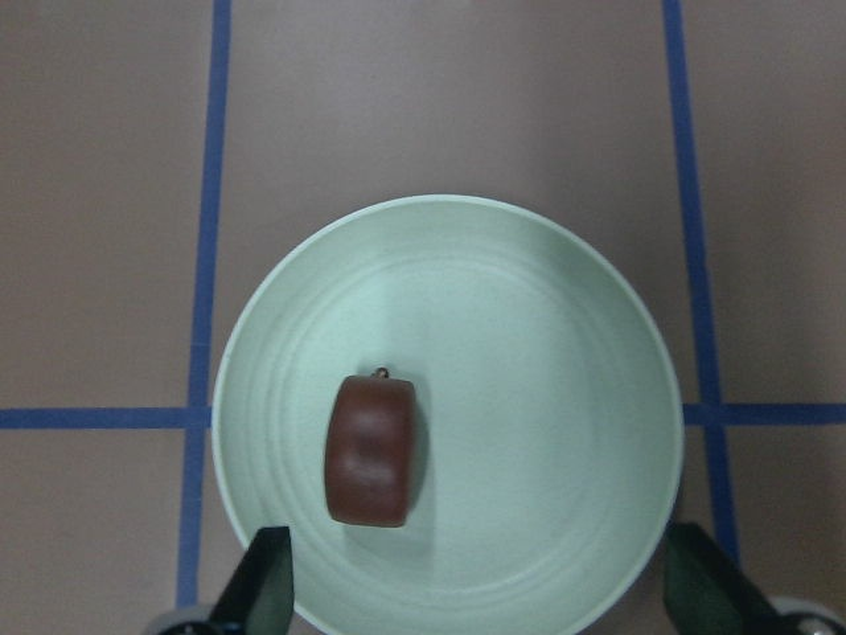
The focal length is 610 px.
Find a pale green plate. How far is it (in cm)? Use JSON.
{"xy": [533, 356], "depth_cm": 29.2}
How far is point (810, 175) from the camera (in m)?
0.311
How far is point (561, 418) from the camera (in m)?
0.285
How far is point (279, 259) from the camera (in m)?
0.306
